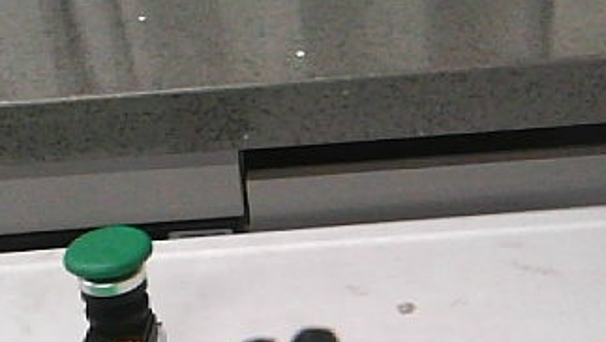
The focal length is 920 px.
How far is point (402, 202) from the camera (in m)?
0.560
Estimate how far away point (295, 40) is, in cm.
58.8
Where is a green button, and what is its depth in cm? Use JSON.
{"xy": [111, 252], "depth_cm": 39.7}
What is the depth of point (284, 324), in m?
0.471
